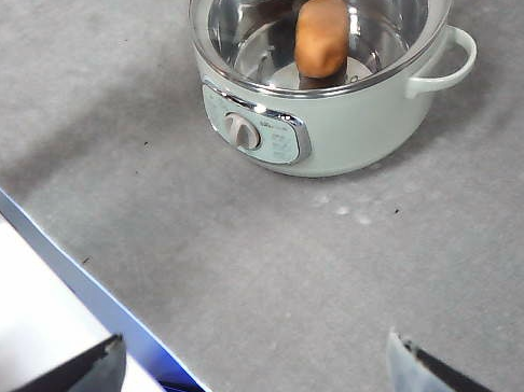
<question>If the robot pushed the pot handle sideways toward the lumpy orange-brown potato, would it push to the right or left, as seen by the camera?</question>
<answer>Left</answer>
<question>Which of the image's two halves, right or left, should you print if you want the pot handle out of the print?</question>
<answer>Left</answer>
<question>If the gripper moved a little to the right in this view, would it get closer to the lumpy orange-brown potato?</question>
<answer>Yes</answer>
